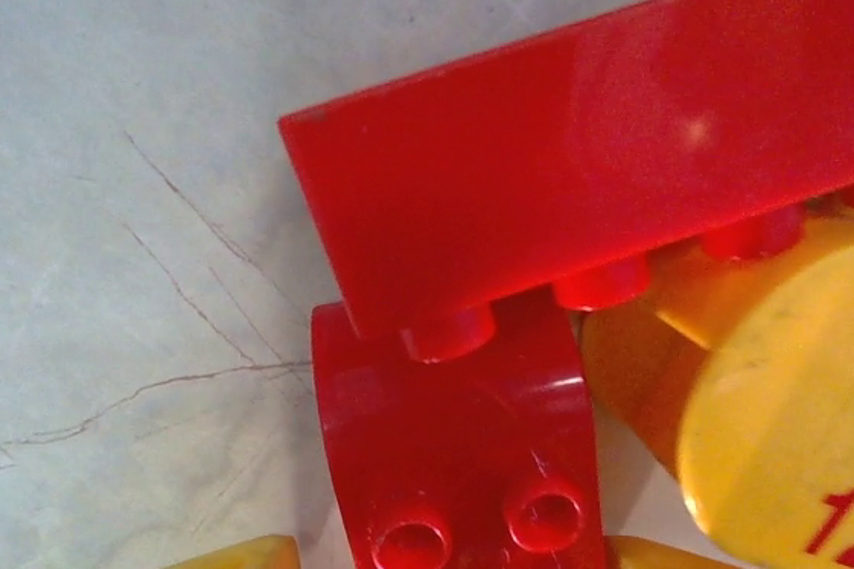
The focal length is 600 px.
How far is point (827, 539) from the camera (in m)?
0.063
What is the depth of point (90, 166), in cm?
7.1
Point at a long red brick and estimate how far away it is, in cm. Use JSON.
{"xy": [605, 145], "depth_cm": 4.8}
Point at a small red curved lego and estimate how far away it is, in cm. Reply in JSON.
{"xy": [460, 508], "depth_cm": 6.9}
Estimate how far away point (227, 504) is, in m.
0.089
